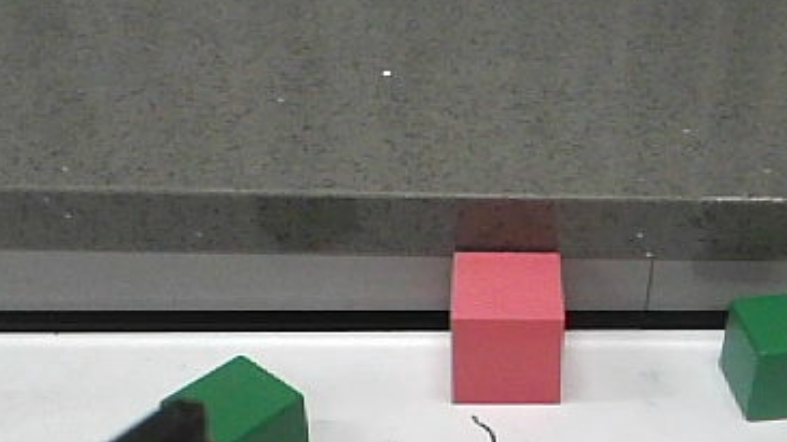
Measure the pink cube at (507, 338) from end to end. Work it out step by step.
Real size ≈ 8.2 cm
Edge pixels: (507, 253), (507, 402)
Size in the image = 402 - 253 = 149 px
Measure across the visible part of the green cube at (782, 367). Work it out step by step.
Real size ≈ 6.7 cm
Edge pixels: (782, 294), (782, 417)
Size in the image = 417 - 294 = 123 px
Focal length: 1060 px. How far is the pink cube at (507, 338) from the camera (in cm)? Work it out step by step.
Depth = focal length · real size / size in the image = 1060 · 8.2 / 149 = 58.3 cm
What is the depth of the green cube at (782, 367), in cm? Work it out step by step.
Depth = focal length · real size / size in the image = 1060 · 6.7 / 123 = 57.7 cm
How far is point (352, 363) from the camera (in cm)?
60.1
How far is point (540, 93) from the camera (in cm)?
68.2
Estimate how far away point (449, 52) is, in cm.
72.8
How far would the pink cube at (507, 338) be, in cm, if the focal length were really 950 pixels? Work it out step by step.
Depth = focal length · real size / size in the image = 950 · 8.2 / 149 = 52.3 cm
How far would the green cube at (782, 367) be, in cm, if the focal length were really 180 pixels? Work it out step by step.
Depth = focal length · real size / size in the image = 180 · 6.7 / 123 = 9.8 cm
